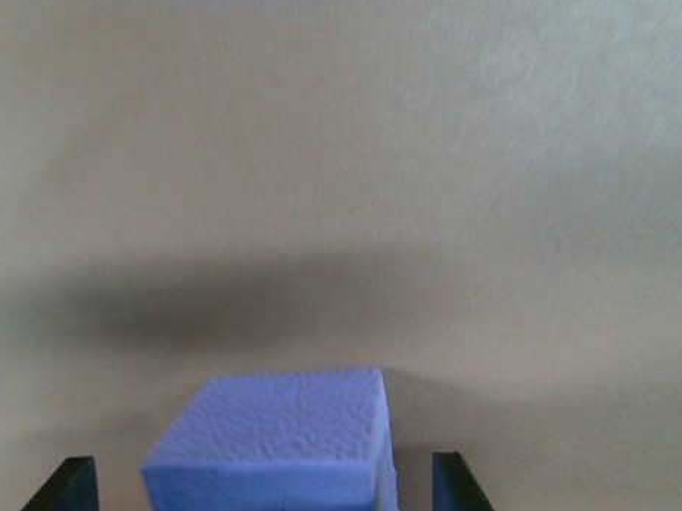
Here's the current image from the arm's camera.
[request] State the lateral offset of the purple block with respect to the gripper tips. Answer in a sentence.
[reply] The left/right displacement of the purple block relative to the tool tip is 0.1 inches right.
